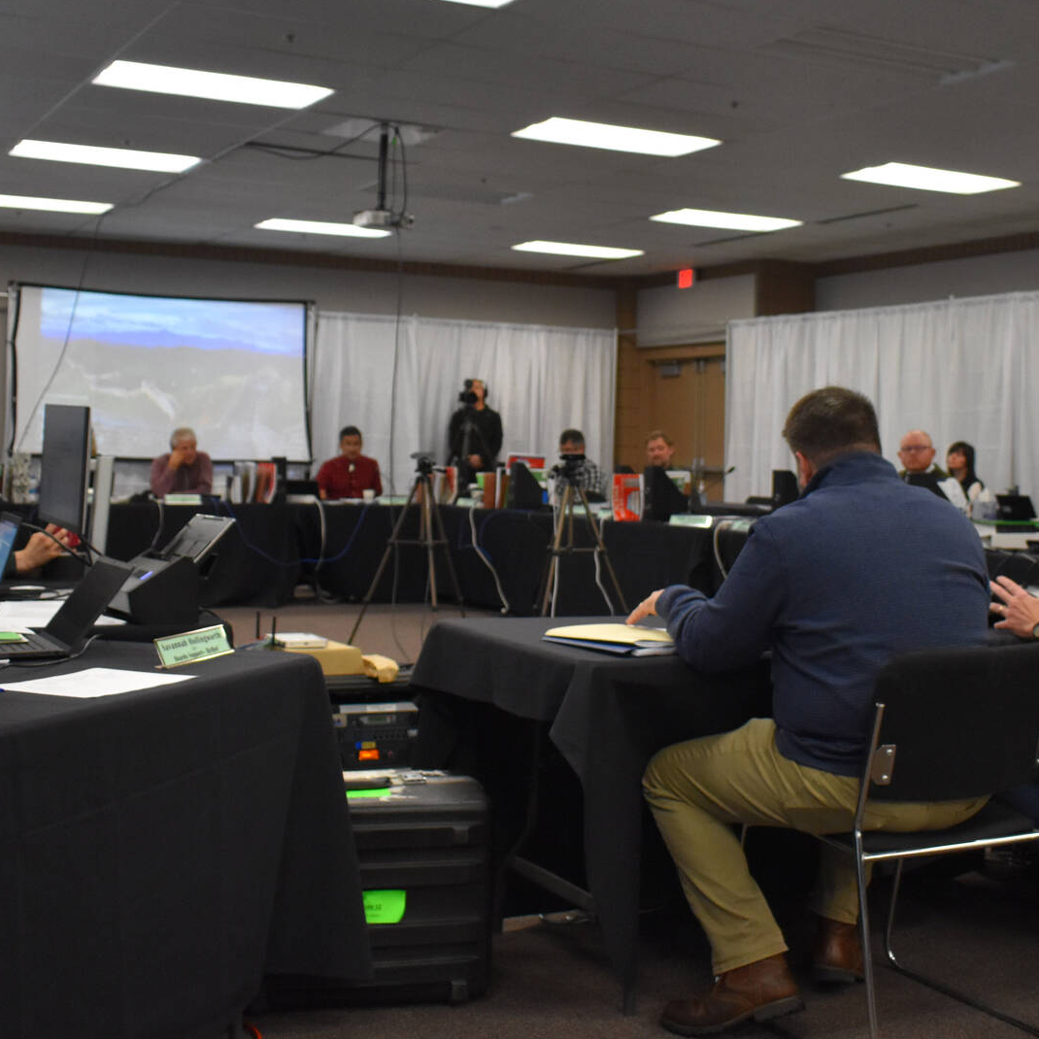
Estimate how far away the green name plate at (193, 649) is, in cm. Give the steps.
Edge pixels: (157, 655), (227, 638)
Real size ≈ 13.3 cm
Apparent size = sqrt((227 - 157)^2 + (655 - 638)^2) = 72 px
Focal length ≈ 1410 px
Distance from the camera = focal length * real size / apparent size = 1410 * 13.3 / 72 = 260.5 cm
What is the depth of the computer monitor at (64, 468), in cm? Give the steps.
Edge pixels: (69, 405), (61, 527)
Real size ≈ 35.2 cm
Apparent size = sqrt((69 - 61)^2 + (527 - 405)^2) = 122 px
Distance from the camera = focal length * real size / apparent size = 1410 * 35.2 / 122 = 406.8 cm
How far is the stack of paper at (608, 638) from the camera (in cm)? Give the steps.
Edge pixels: (544, 636), (674, 641)
Real size ≈ 26.9 cm
Apparent size = sqrt((674 - 544)^2 + (641 - 636)^2) = 130 px
Distance from the camera = focal length * real size / apparent size = 1410 * 26.9 / 130 = 291.8 cm
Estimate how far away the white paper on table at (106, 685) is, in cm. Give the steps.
Edge pixels: (1, 683), (180, 682)
Real size ≈ 28.4 cm
Apparent size = sqrt((180 - 1)^2 + (683 - 682)^2) = 179 px
Distance from the camera = focal length * real size / apparent size = 1410 * 28.4 / 179 = 223.7 cm
